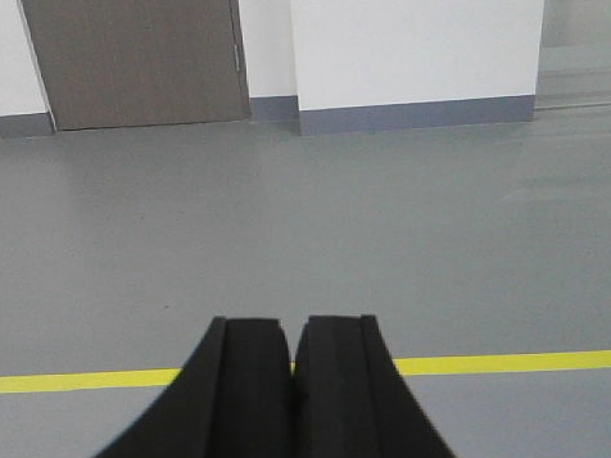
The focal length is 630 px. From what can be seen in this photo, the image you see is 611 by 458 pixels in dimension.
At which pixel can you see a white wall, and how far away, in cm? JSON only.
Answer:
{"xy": [413, 8], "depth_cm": 229.5}

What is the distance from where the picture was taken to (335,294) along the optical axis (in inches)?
63.18

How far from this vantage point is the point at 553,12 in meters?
2.35

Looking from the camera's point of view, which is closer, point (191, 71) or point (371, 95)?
point (371, 95)

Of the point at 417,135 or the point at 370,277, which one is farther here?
the point at 417,135

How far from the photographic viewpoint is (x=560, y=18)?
2.36 meters

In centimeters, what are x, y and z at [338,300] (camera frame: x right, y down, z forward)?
(8.1, 17.8, 157.7)

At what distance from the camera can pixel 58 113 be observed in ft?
9.13

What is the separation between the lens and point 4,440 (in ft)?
4.17

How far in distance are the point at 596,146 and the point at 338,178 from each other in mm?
911

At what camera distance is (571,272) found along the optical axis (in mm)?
1610

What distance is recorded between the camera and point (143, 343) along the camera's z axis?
59.12 inches

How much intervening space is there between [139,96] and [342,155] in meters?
1.00

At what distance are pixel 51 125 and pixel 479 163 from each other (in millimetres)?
1857

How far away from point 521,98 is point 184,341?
1674mm

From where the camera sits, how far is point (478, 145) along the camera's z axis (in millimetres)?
2323

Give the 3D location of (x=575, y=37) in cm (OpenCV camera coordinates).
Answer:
(102.6, -72.8, 240.5)

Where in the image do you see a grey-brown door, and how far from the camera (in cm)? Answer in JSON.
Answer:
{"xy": [130, 22], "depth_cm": 257.8}

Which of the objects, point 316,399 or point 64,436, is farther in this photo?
point 64,436
